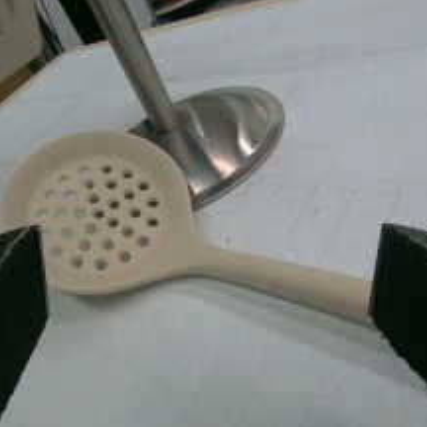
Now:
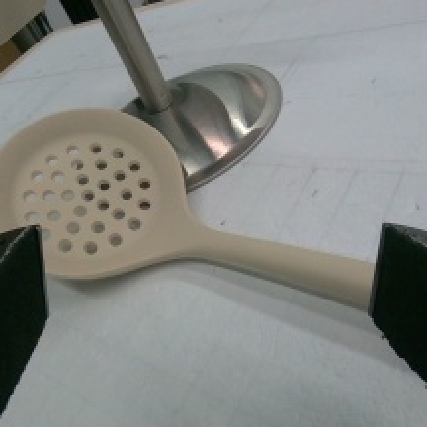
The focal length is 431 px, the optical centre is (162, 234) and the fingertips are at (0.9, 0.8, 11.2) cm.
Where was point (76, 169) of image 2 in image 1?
[87, 188]
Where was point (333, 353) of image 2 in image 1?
[332, 366]
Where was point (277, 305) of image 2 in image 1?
[279, 320]
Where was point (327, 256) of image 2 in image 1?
[326, 273]
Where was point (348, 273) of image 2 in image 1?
[347, 289]
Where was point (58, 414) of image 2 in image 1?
[69, 423]
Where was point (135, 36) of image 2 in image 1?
[142, 58]
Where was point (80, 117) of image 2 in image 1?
[91, 139]
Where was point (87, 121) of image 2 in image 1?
[98, 143]
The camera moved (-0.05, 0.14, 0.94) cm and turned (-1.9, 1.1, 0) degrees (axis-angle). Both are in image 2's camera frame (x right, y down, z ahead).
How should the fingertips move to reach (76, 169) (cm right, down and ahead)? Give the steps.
Same point in image 1: (87, 188)
Lens distortion: small
Corrected for the turn = (87, 188) rotated by (1.9, -1.1, 0) degrees = (78, 173)
Parallax in y = 173 - 169 = 4 px, too small to triangulate
Estimated depth ~ 23.8 cm
Right of the camera = (x - centre x) * depth / focal length = (76 - 162) * 23.8 / 431 = -4.7 cm
Down from the camera = (y - centre y) * depth / focal length = (169 - 234) * 23.8 / 431 = -3.6 cm
From the fingertips = (right, down, depth) - fingertips = (-4.7, -3.6, 23.8) - (0.9, 0.8, 11.2) = (-5.6, -4.4, 12.6) cm
Would closing now pinch that exact spot? no
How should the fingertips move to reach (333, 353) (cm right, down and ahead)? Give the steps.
Same point in image 1: (332, 366)
Lens distortion: small
Corrected for the turn = (332, 366) rotated by (1.9, -1.1, 0) degrees = (321, 350)
Parallax in x = 321 - 333 = -12 px
Pixels from centre = 321 - 162 = 159 px
Depth = (focal length * move right - pixels from centre * move ahead) / parallax = (431 * (-0.05) - 159 * 0.94) / (-12) = (-21.55 - 149.46) / (-12) = -171.01 / (-12) = 14.3 cm
Right of the camera = (x - centre x) * depth / focal length = (333 - 162) * 14.3 / 431 = 5.7 cm
Down from the camera = (y - centre y) * depth / focal length = (353 - 234) * 14.3 / 431 = 3.9 cm
From the fingertips = (right, down, depth) - fingertips = (5.7, 3.9, 14.3) - (0.9, 0.8, 11.2) = (4.8, 3.1, 3.1) cm
Would closing now pinch that exact spot? no
